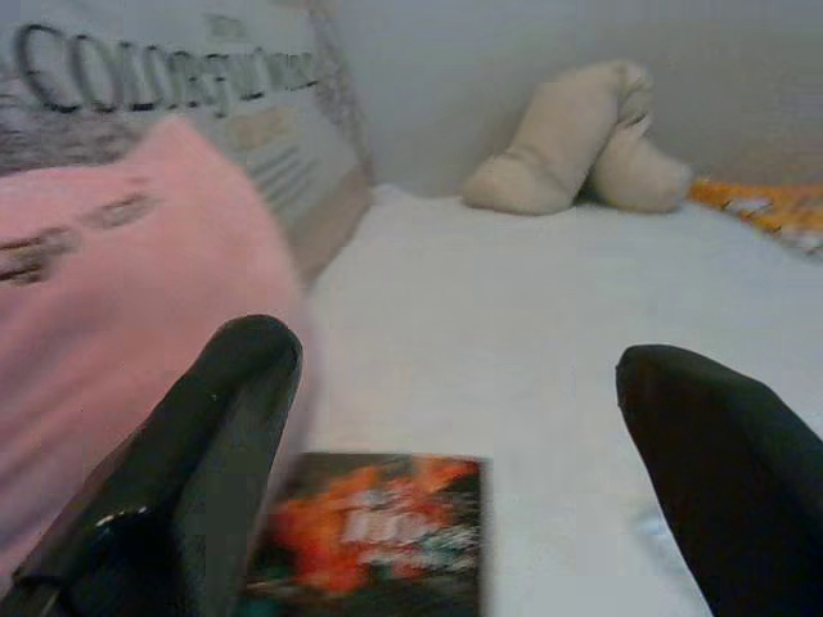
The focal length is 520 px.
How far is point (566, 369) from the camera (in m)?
0.53
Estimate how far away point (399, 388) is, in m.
0.49
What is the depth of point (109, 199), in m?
0.24
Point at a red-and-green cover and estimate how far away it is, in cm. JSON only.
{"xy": [367, 541], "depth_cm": 32.6}
